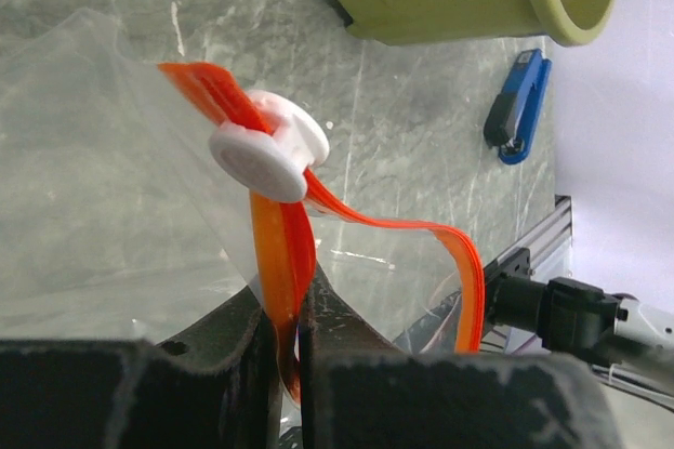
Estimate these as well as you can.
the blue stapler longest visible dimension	14.4 centimetres.
